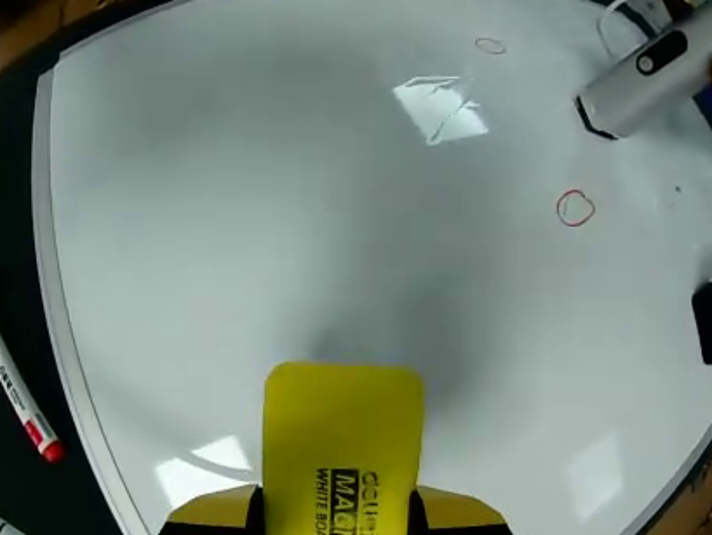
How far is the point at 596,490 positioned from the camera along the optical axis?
0.597 feet

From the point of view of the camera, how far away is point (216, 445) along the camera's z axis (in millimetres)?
160

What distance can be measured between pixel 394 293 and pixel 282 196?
82 mm

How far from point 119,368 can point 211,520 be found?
13.3 cm

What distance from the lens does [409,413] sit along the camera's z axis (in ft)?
0.322

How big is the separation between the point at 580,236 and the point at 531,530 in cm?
20.4

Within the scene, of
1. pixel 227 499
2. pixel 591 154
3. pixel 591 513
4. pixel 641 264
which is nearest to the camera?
pixel 227 499

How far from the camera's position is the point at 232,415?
0.543ft

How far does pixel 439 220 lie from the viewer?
0.213 metres

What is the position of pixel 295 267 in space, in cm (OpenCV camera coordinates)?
(-3.2, 0.0, 19.2)

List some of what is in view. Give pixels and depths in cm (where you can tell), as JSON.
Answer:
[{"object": "probe", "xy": [641, 72]}, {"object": "yellow eraser", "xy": [343, 501], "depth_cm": 8.5}]

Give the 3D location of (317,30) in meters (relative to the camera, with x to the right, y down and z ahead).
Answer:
(-0.027, -0.193, 0.250)

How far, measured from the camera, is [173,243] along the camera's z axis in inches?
7.31

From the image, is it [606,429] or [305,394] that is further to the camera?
[606,429]

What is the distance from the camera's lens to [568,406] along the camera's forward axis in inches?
7.66

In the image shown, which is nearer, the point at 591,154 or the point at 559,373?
the point at 559,373

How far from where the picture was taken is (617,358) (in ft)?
0.693

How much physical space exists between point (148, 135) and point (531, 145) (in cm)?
26.8
